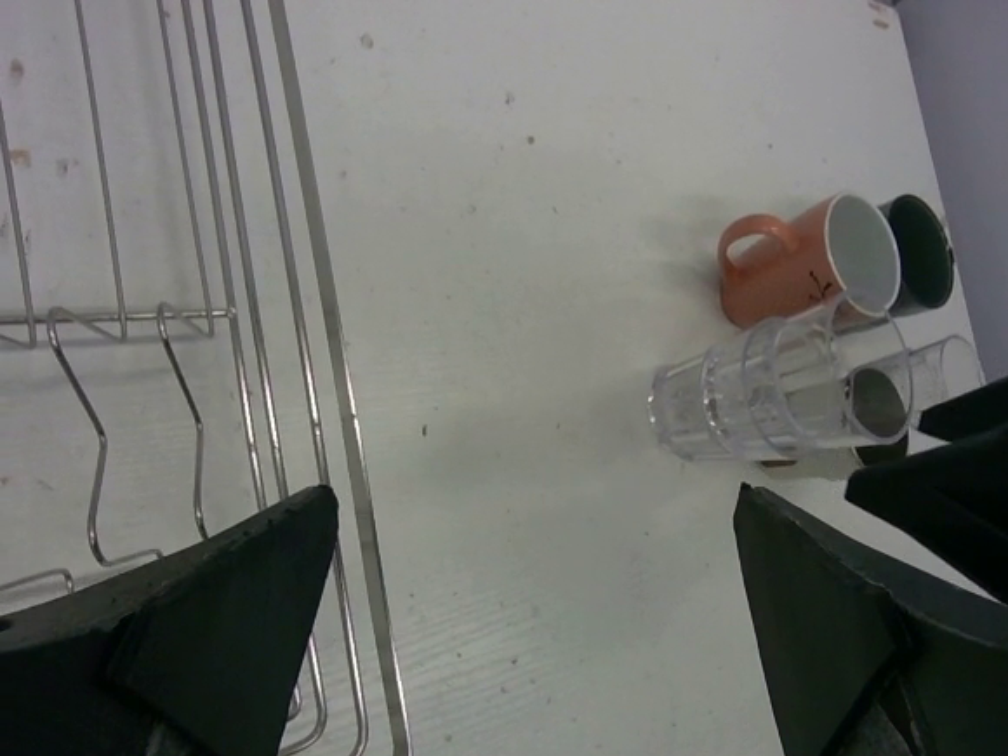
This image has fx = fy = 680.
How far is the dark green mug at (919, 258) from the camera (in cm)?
51.3
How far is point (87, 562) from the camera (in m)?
0.268
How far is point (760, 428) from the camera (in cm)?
37.8
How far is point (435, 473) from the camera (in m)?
0.357
